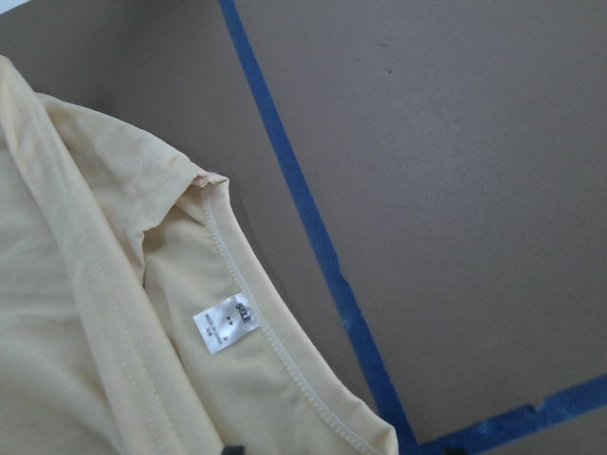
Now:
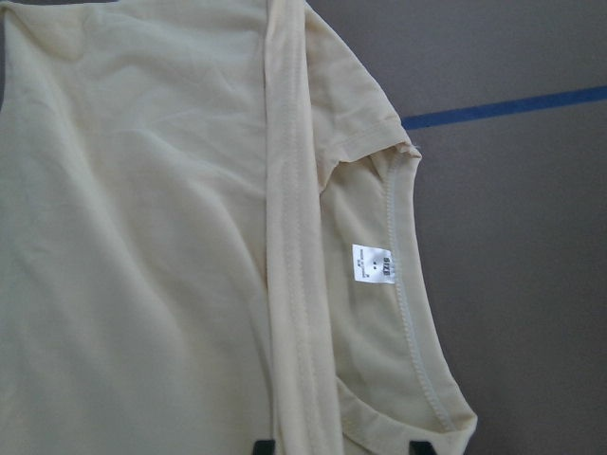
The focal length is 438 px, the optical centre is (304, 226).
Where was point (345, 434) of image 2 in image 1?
out of view
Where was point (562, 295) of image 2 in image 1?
out of view
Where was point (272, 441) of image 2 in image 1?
out of view
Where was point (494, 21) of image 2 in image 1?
out of view
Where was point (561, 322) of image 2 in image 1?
out of view
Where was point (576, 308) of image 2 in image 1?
out of view
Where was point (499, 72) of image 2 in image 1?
out of view
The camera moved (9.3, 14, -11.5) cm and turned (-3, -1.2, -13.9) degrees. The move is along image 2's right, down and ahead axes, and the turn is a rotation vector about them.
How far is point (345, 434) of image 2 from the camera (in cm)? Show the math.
Match in image 1: out of view, so can't triangulate
Estimated depth ~ 21.7 cm
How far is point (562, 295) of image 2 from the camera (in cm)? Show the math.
Match in image 1: out of view, so can't triangulate
Estimated depth ~ 23.1 cm
